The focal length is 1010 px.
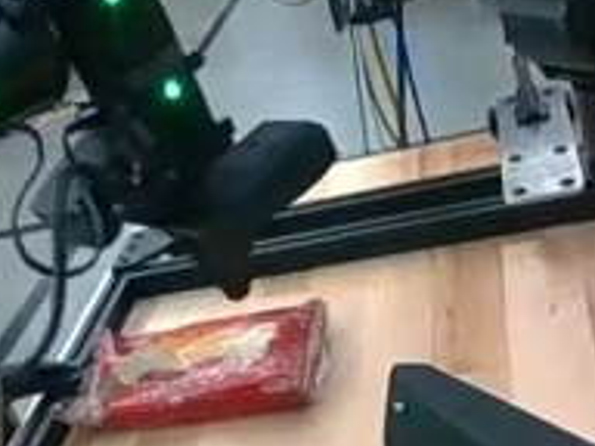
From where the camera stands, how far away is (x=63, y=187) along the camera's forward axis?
508 millimetres

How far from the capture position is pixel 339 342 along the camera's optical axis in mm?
643

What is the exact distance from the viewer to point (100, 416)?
61.3cm

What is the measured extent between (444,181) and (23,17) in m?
0.378

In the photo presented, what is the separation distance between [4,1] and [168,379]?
263mm

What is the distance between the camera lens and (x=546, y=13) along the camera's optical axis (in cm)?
63.5

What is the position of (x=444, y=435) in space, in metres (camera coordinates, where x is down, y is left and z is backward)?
(0.019, -0.013, -0.095)

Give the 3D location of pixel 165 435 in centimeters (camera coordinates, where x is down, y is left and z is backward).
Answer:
(12.9, 8.1, -60.5)

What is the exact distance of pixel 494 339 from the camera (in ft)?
1.984

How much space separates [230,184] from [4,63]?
12.5 cm

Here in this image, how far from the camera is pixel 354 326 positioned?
657 mm

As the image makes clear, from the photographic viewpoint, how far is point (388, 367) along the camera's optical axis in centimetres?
60.6

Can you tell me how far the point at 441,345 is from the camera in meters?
0.612

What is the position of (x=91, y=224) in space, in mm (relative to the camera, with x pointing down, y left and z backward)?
(1, 105, -500)

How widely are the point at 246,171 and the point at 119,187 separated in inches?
2.57

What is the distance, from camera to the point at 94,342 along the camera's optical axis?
0.694 meters
